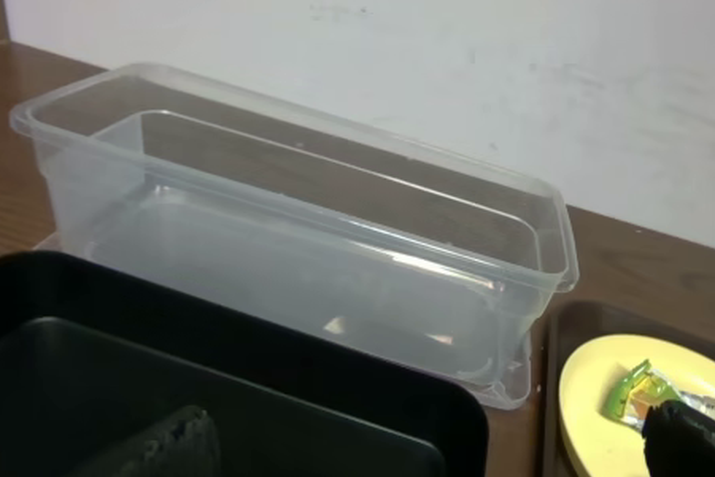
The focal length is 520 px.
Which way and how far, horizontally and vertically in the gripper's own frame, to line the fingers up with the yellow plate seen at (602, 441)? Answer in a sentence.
Move the gripper 10.8 cm to the right and 17.3 cm down.
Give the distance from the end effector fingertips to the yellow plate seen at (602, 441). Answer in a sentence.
The straight-line distance between the gripper tips and the yellow plate is 26.0 cm.
